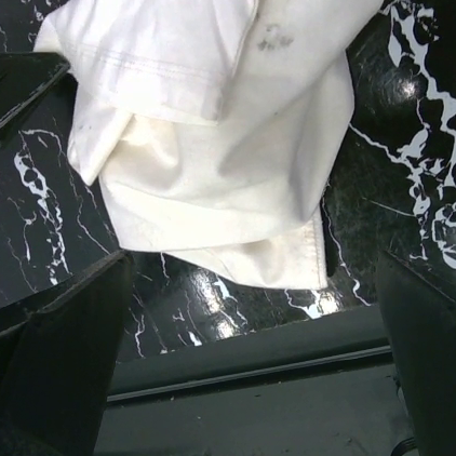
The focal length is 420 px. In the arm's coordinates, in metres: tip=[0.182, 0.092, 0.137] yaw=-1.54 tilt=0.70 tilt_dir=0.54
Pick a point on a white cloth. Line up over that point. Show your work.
White cloth: pixel (204, 51)
Where the gripper would land: (335, 187)
Offset right in the image ≈ -0.046 m
Offset up in the image ≈ 0.076 m
Image right, in the arm's axes = (cos(yaw), sin(yaw)) = (cos(-1.54), sin(-1.54)) = (0.031, -1.000)
Image up, in the arm's axes = (-sin(yaw), cos(yaw)) = (1.000, 0.031)
Move = offset right · image right + offset up · image up = -0.046 · (0.031, -1.000) + 0.076 · (1.000, 0.031) = (0.075, 0.048) m
Goal = tip + move = (0.182, 0.092) + (0.075, 0.048) = (0.257, 0.140) m
Length of the move = √(0.075² + 0.048²) = 0.089 m
Already lined up (within 0.02 m)? 0.089 ≥ 0.02, so no
